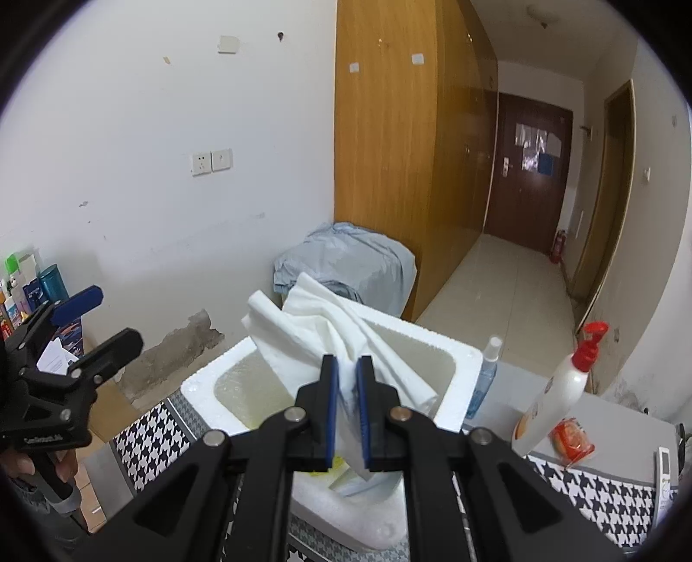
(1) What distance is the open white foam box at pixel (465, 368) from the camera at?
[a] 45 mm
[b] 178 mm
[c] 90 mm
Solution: [b] 178 mm
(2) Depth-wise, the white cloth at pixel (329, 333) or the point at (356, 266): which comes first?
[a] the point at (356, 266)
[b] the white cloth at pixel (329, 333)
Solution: [b] the white cloth at pixel (329, 333)
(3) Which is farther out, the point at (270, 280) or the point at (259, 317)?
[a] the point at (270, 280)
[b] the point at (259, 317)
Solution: [a] the point at (270, 280)
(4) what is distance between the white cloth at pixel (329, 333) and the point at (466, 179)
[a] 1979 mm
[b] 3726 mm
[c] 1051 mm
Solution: [a] 1979 mm
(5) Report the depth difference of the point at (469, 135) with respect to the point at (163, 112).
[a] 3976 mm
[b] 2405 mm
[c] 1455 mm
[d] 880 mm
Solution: [d] 880 mm
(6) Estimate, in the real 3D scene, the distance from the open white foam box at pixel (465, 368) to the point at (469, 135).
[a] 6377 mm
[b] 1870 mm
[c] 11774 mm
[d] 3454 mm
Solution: [b] 1870 mm
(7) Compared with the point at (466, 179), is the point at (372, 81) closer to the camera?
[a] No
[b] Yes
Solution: [b] Yes
